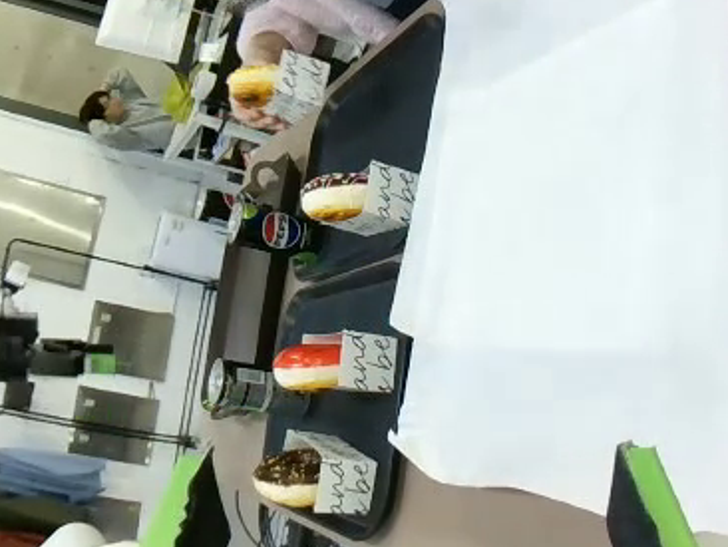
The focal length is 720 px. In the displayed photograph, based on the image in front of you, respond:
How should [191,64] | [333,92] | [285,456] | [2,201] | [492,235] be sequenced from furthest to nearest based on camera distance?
[2,201] → [191,64] → [333,92] → [285,456] → [492,235]

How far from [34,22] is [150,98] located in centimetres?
148.2

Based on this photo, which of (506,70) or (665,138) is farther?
(506,70)

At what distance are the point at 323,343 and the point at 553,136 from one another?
0.30 metres

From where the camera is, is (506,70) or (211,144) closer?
(506,70)

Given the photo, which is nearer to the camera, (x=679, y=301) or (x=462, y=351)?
(x=679, y=301)

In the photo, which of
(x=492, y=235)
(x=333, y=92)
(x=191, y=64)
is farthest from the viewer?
(x=191, y=64)

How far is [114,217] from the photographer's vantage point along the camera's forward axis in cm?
499.3

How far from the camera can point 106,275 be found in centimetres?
468.7

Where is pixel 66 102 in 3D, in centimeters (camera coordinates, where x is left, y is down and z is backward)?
(227.8, -128.8, -508.0)

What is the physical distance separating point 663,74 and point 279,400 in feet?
2.11

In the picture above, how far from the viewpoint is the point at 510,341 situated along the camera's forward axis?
46.7cm

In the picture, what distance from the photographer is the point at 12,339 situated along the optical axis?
80.2 cm

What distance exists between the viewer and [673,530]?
0.337ft

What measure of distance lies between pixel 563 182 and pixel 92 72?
215.28 inches

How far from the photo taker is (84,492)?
419.7cm

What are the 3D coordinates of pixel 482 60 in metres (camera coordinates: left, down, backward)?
(-0.098, -0.177, -0.575)

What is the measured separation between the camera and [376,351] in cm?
63.2

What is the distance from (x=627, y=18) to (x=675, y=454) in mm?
280

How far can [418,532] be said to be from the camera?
55.9 centimetres

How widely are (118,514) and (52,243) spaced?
6.303 ft

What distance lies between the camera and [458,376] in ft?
1.67

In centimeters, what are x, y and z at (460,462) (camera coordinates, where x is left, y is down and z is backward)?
(-6.5, 12.8, -47.4)
